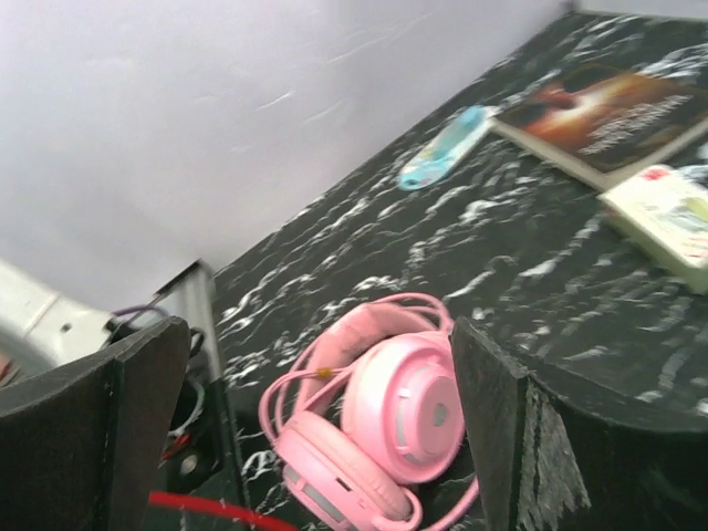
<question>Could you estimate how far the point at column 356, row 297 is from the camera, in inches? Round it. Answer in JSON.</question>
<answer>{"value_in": 22}</answer>
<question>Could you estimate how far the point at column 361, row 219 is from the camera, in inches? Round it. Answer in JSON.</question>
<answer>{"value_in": 26}</answer>
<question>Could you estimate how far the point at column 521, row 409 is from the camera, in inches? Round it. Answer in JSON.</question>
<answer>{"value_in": 4}</answer>
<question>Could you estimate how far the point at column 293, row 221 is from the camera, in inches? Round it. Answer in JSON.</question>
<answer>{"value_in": 29}</answer>
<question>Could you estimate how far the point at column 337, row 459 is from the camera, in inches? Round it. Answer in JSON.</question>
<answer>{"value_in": 12}</answer>
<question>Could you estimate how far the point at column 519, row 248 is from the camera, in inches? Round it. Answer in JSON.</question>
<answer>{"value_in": 19}</answer>
